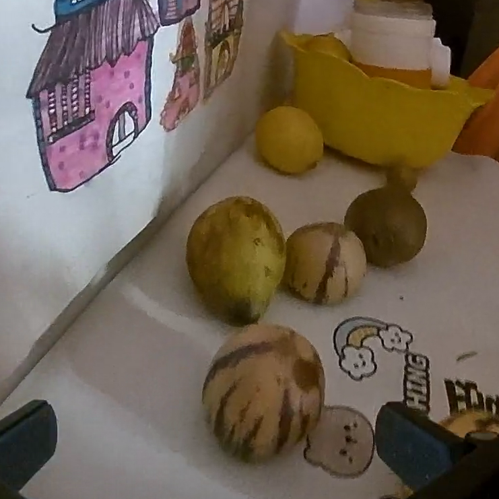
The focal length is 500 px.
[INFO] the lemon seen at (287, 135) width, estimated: 5.5 cm
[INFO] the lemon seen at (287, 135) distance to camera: 39.3 cm
